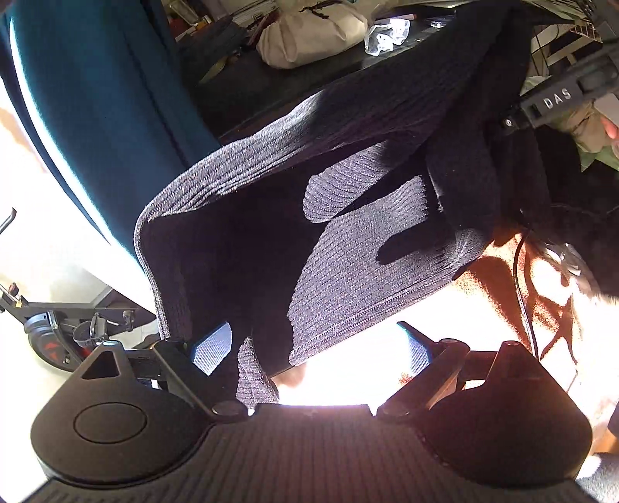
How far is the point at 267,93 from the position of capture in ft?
1.431

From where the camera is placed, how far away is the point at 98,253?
37.2 cm

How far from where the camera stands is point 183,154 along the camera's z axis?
36.3cm

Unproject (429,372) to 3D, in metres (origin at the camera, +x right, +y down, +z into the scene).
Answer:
(0.035, 0.034, 0.077)

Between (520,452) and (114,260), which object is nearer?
(520,452)

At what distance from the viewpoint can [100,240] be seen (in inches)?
13.07

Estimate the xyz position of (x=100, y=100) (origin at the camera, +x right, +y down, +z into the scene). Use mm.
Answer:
(-238, -178, 222)

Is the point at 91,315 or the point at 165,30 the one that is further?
the point at 91,315

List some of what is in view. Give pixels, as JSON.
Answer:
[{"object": "dark knit sweater", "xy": [348, 217]}]

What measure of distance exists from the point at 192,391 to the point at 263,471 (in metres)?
0.033

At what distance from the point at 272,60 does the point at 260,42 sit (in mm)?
47

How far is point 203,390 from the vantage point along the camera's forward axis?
0.067 meters

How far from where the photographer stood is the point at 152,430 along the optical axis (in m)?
0.048

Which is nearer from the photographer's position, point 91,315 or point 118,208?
point 118,208

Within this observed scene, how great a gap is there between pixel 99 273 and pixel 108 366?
51.5 cm

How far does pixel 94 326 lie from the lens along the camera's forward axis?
0.707 metres

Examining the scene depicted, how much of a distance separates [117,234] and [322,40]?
45.2 centimetres

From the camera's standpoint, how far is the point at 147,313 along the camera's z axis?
0.983 m
